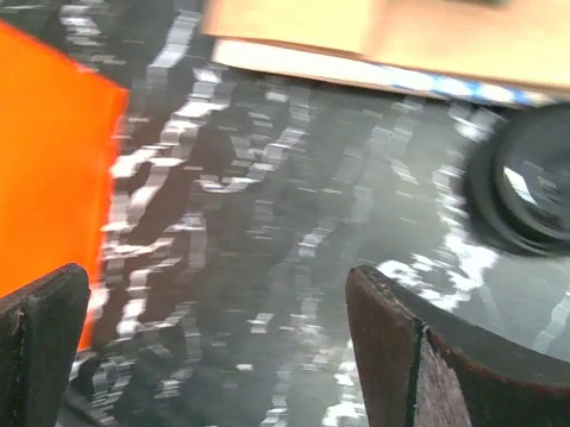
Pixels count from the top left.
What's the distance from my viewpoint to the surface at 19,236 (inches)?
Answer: 12.3 in
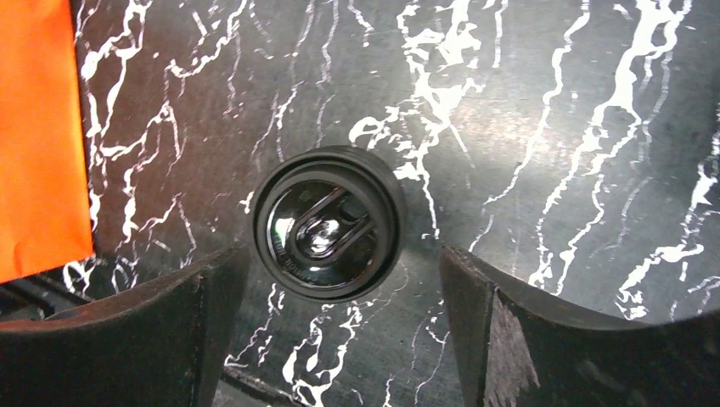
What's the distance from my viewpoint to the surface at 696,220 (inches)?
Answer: 8.2 in
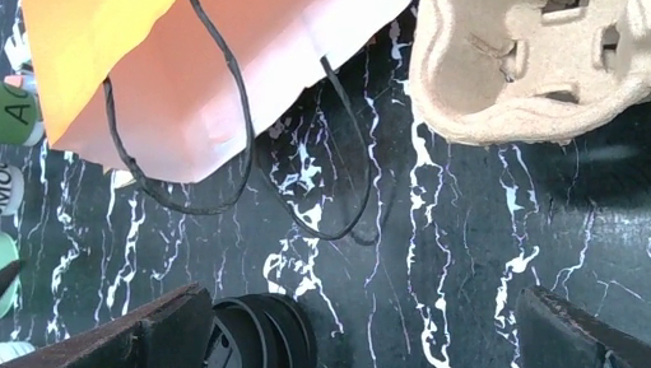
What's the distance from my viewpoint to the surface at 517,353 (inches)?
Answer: 12.0 in
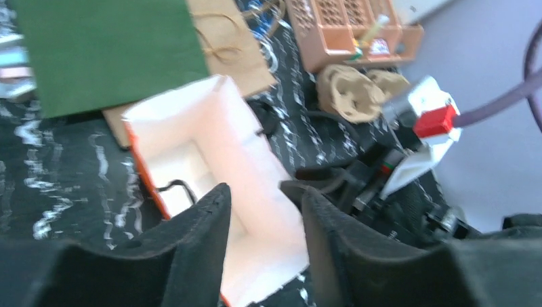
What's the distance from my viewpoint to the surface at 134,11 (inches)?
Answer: 20.1 in
